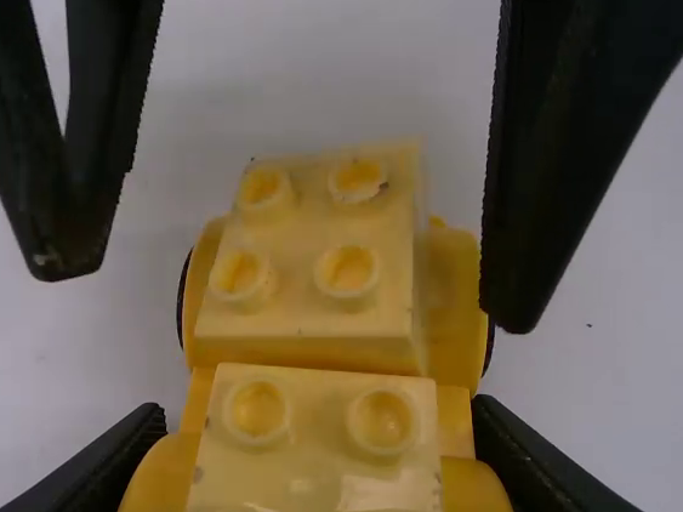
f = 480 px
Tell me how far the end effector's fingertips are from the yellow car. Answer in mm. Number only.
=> 33
